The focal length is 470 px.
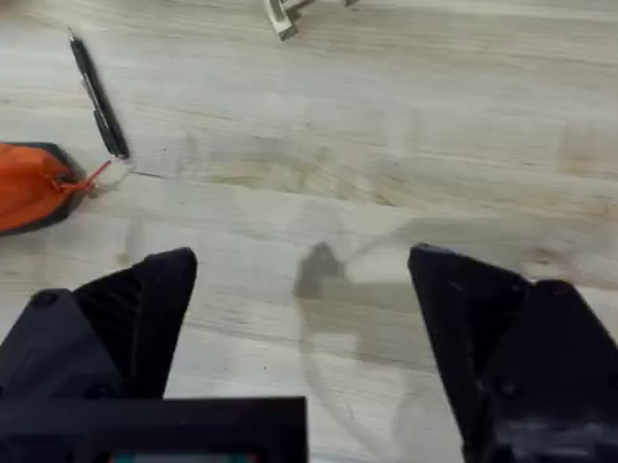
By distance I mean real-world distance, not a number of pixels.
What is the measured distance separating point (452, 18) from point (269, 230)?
0.250 metres

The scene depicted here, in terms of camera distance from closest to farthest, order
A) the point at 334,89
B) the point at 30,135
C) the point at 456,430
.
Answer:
the point at 456,430 → the point at 334,89 → the point at 30,135

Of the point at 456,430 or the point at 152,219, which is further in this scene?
the point at 152,219

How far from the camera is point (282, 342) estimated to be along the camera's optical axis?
0.419m

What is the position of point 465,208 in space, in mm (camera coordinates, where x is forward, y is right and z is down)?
(406, 134, -19)

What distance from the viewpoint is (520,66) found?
0.409m

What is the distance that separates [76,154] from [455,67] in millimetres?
366

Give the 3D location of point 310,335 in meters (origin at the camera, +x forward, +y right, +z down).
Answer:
(0.416, 0.002, 0.091)

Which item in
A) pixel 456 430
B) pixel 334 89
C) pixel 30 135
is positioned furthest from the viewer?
pixel 30 135

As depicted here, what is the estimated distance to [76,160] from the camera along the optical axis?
17.96 inches

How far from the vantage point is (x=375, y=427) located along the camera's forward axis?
40.4cm

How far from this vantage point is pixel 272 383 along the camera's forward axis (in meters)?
0.418

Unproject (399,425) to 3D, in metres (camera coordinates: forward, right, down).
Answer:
(0.402, 0.076, 0.164)

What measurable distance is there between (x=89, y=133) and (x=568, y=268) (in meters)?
0.452

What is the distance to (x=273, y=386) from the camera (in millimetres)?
417

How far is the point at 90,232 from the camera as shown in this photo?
0.449 meters

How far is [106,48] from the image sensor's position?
460 millimetres

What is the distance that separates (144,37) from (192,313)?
27.2cm

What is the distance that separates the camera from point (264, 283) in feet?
1.392

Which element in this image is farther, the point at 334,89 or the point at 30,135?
the point at 30,135

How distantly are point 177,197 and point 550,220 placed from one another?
0.329 m

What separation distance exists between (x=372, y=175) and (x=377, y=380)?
17.8cm
